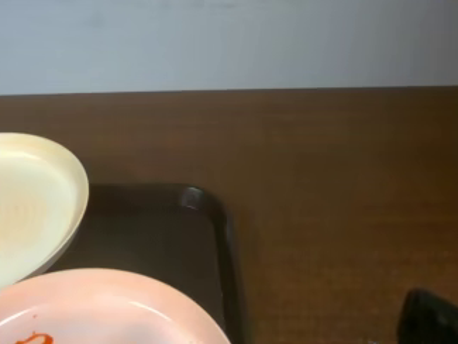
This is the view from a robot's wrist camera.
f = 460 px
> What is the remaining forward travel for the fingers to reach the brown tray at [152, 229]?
23.9 cm
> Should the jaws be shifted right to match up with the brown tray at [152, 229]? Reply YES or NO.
NO
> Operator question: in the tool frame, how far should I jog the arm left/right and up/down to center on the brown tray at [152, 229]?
2.2 cm left / 14.9 cm down
